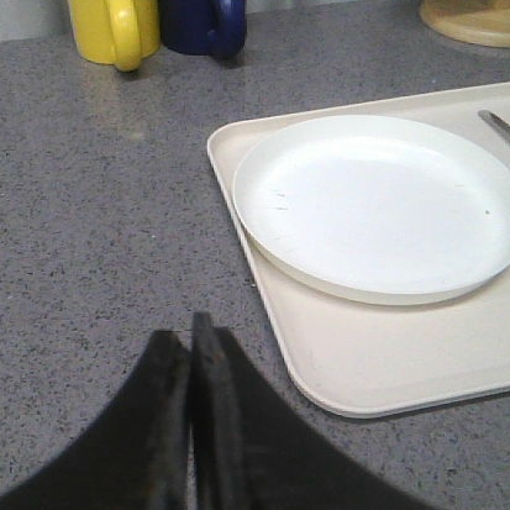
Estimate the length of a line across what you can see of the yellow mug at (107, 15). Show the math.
True size ≈ 8.3 cm
Edge pixels: (70, 19), (157, 12)
Size in pixels = √((157 - 70)² + (19 - 12)²) = 87 px
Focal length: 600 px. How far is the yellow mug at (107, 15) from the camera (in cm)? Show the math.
Depth = focal length · true size / size in pixels = 600 · 8.3 / 87 = 57.2 cm
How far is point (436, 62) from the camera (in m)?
0.565
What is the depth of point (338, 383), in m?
0.309
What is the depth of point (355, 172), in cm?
43.8
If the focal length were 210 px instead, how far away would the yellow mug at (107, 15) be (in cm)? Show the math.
Depth = focal length · true size / size in pixels = 210 · 8.3 / 87 = 20.0 cm
